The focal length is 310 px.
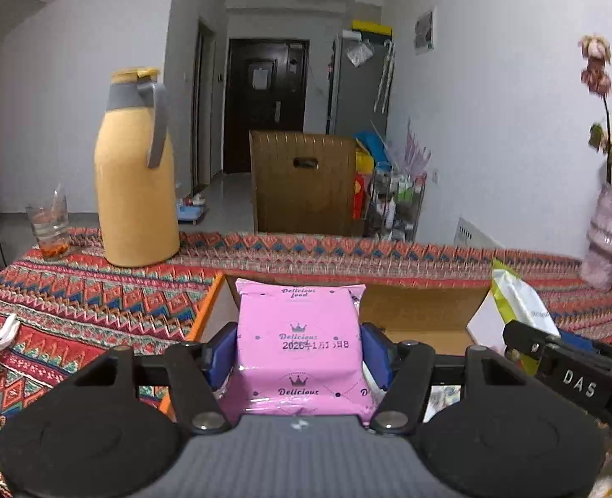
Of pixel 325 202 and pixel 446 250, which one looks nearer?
pixel 446 250

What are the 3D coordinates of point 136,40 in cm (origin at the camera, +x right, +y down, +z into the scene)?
(-143.1, -178.2, 193.2)

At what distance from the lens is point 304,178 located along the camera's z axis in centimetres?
108.8

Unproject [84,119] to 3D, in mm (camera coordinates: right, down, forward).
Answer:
(-2028, -1195, 2167)

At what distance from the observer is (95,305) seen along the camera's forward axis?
13.70 inches

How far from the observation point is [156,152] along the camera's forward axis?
39.3cm

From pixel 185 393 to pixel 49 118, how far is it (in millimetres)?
3448

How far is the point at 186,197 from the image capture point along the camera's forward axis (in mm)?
2973

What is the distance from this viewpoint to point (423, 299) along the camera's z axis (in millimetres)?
345

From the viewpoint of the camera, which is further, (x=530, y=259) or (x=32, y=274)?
(x=530, y=259)

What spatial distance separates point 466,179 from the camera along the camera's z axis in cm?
144.0

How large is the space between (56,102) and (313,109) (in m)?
3.501

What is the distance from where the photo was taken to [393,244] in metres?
0.603

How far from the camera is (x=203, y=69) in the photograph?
3271 mm

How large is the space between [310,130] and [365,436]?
15.842 feet

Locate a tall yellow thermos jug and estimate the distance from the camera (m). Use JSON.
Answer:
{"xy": [136, 173], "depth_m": 0.402}

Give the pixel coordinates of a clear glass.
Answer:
[49, 228]

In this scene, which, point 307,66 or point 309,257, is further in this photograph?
point 307,66

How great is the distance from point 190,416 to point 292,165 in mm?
1064
